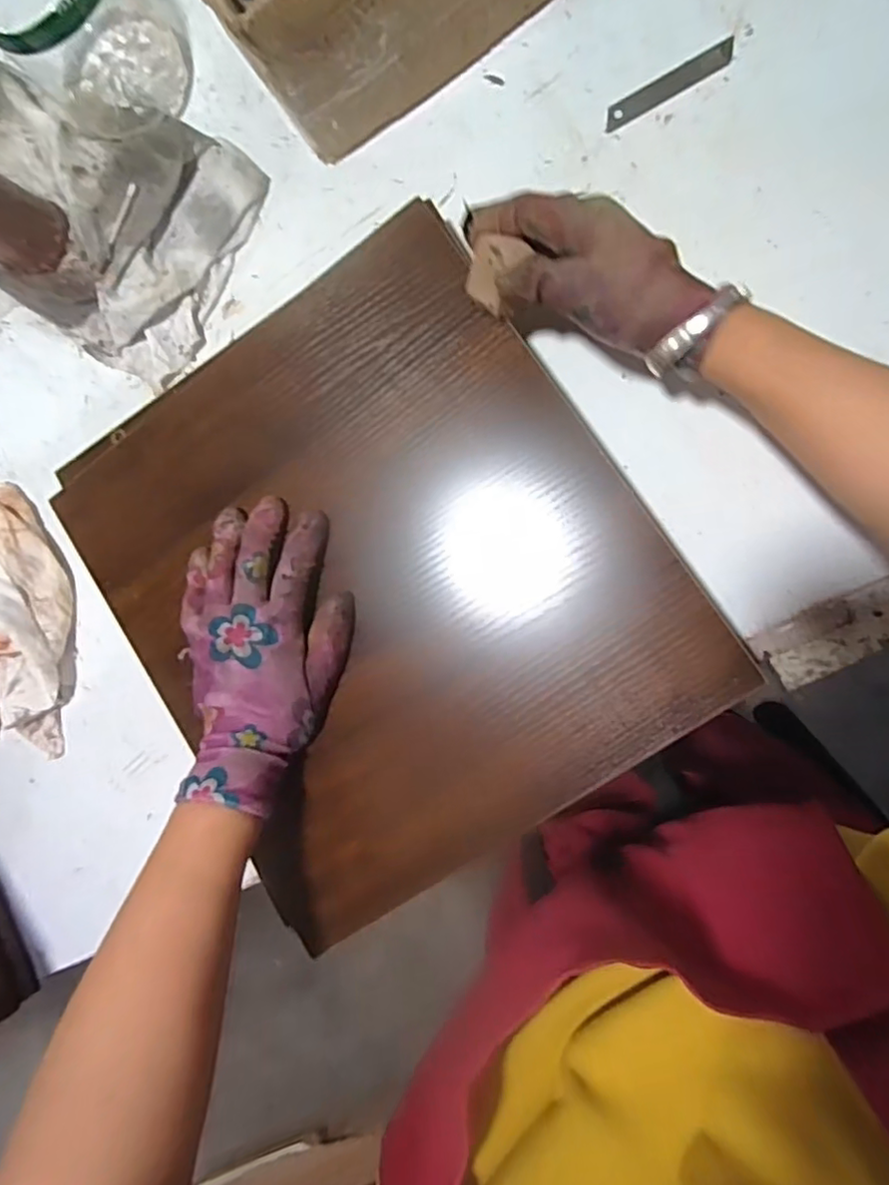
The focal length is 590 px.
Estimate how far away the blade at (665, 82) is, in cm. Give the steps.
Endpoints: (606, 122), (734, 48)
Physical size ~ 10.3 cm
Size in the image = sqrt((734 - 606)**2 + (122 - 48)**2) = 148 px
Depth = focal length * physical size / size in the image = 590 * 10.3 / 148 = 41.1 cm
